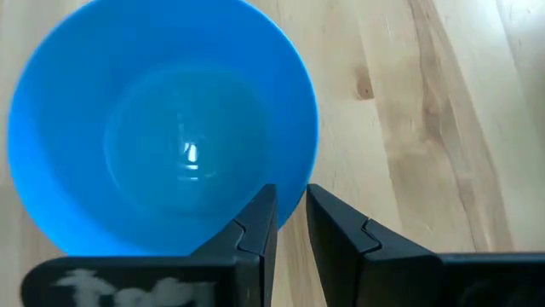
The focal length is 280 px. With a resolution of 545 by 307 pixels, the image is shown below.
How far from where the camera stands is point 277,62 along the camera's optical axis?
0.127 m

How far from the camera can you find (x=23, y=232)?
0.481ft

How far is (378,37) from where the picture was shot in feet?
0.546

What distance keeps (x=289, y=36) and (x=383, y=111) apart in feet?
0.233

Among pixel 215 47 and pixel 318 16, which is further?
pixel 318 16

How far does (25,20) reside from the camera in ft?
0.555

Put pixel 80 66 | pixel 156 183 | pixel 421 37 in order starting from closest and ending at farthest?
pixel 80 66, pixel 156 183, pixel 421 37

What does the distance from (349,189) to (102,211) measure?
122 millimetres

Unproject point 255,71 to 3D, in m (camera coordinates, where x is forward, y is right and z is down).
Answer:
(0.139, -0.008, -0.041)

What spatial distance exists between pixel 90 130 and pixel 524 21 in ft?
0.835

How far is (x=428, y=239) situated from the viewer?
0.146 metres

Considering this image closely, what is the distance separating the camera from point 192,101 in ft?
0.488

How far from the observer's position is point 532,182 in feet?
0.494

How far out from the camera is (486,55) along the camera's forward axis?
0.539 ft

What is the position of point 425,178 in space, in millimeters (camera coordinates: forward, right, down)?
(151, 84, 14)

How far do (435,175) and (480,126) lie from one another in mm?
40
